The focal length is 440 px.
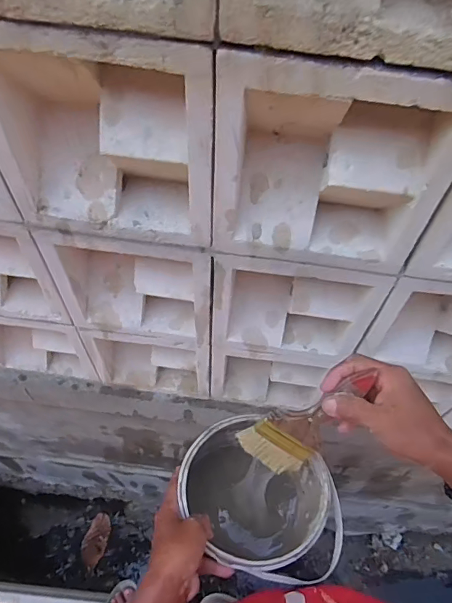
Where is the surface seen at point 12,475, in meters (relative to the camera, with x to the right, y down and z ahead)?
(-0.697, 0.568, 1.400)

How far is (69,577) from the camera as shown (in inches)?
61.31

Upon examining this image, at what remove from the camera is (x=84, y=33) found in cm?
32.5

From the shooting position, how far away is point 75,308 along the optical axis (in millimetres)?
604

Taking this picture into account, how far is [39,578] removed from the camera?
1508 millimetres

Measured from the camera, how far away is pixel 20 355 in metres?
0.77

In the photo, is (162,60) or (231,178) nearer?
(162,60)

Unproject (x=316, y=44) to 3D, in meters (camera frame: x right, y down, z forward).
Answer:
(0.060, -0.166, 0.306)

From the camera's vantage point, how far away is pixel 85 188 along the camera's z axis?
0.46m

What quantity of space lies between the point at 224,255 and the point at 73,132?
187 mm

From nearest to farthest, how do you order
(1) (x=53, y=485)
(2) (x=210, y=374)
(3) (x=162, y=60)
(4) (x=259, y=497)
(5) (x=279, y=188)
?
1. (3) (x=162, y=60)
2. (5) (x=279, y=188)
3. (4) (x=259, y=497)
4. (2) (x=210, y=374)
5. (1) (x=53, y=485)

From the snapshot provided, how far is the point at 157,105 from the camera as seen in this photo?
0.39 m

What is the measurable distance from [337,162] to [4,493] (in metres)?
1.70

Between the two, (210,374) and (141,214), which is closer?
(141,214)

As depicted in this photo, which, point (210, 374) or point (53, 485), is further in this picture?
point (53, 485)

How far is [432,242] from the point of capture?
16.89 inches

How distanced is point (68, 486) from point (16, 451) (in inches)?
11.39

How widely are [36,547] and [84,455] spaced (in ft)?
2.22

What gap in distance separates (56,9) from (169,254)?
23.1 cm

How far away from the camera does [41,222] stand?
47.8 centimetres

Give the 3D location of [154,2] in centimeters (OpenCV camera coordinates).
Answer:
(-4.5, -18.8, 30.3)

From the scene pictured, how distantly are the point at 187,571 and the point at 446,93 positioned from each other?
458 millimetres

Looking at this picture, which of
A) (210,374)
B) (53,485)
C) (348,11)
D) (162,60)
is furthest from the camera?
(53,485)
